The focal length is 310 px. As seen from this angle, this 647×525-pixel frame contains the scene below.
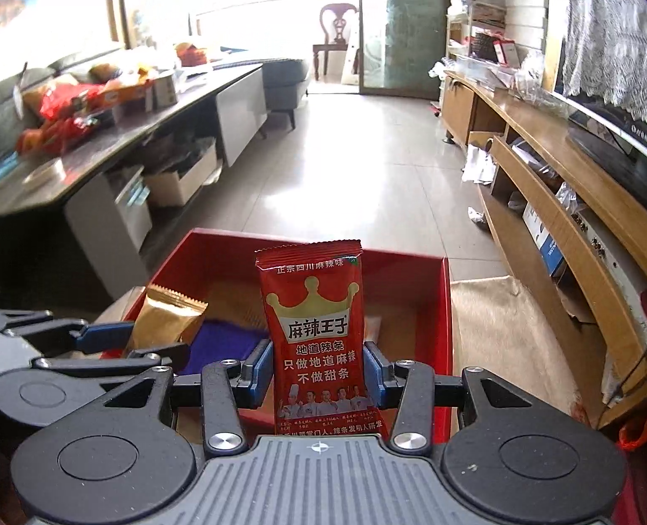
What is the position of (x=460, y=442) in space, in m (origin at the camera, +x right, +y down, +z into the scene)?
(0.028, 0.036, 0.052)

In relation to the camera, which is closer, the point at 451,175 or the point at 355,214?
the point at 355,214

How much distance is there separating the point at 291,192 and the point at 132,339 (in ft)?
3.056

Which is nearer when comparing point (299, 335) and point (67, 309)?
point (299, 335)

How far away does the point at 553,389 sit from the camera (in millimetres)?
235

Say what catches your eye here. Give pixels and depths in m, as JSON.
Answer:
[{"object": "glossy red spicy-strip packet", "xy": [318, 329], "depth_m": 0.140}]

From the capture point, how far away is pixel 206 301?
0.343 metres

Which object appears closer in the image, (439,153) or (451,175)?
(451,175)

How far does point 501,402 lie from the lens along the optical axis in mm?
71

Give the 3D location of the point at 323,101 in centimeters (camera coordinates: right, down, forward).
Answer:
(0.2, -115.5, 204.4)

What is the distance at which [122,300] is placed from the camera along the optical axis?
0.348 m

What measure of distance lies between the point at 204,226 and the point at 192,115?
359 mm

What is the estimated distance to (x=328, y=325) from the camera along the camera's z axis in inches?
5.52

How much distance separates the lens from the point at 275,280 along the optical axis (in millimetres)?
148

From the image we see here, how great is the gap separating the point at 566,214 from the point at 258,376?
21.73 inches

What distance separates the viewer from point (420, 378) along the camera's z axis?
0.278ft

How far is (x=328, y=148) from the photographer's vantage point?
1.344m

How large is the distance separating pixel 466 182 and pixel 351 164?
46.7 centimetres
